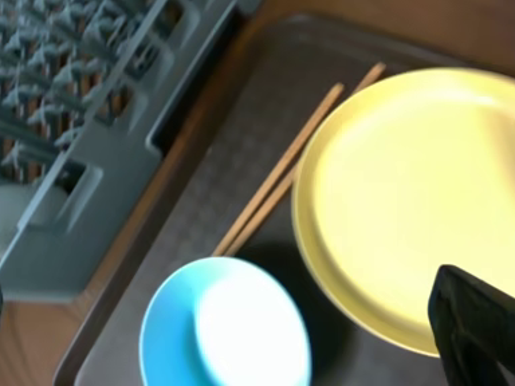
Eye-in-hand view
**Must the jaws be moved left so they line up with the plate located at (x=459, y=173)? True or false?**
false

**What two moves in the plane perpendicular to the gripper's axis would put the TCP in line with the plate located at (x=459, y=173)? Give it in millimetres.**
right by 168, then down by 70

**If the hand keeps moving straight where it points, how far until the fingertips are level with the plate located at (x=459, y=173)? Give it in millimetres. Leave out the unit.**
188

